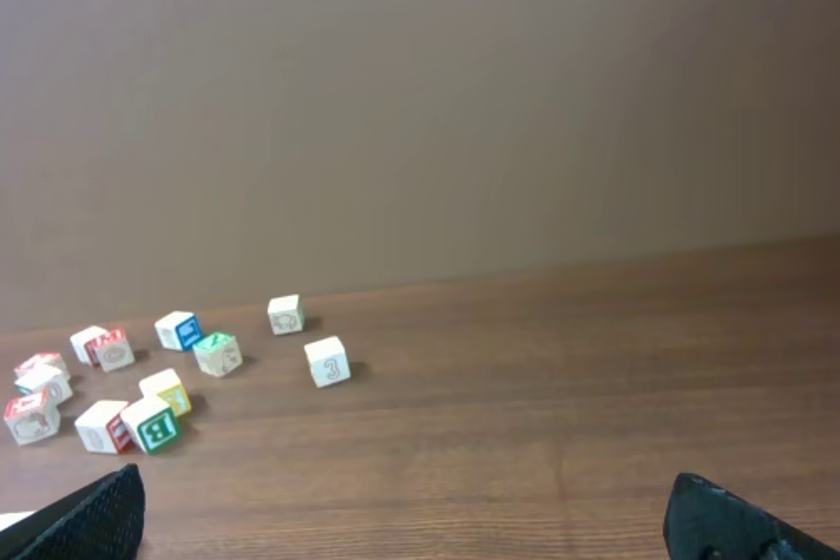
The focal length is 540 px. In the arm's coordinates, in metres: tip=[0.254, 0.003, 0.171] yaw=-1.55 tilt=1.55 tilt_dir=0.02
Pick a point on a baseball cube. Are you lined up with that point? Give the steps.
Baseball cube: pixel (327, 353)
Where the gripper would land if lowered vertically: below the image
Error right in the image ≈ -0.091 m
Error up in the image ≈ 0.329 m
Image right, in the arm's axes = (cos(yaw), sin(yaw)) = (cos(-1.55), sin(-1.55)) = (0.021, -1.000)
Image up, in the arm's axes = (-sin(yaw), cos(yaw)) = (1.000, 0.021)
Move = error right * image right + error up * image up = -0.091 * (0.021, -1.000) + 0.329 * (1.000, 0.021) = (0.327, 0.098) m
Target = tip + move = (0.254, 0.003) + (0.327, 0.098) = (0.581, 0.101) m
Distance to move = sqrt(0.327^2 + 0.098^2) = 0.341 m
Lined up (within 0.02 m)? 0.341 >= 0.02, so no
